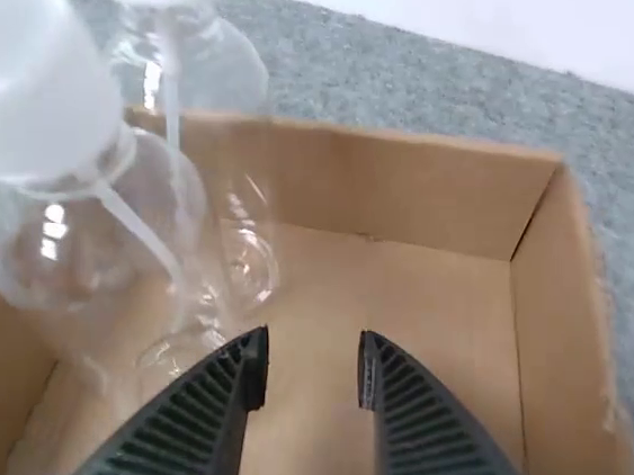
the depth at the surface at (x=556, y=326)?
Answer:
About 15.1 cm.
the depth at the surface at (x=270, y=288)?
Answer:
About 19.3 cm.
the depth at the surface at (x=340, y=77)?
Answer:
About 28.3 cm.
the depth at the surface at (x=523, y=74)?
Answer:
About 28.7 cm.
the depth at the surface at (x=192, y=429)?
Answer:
About 8.7 cm.
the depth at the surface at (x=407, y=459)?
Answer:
About 8.5 cm.
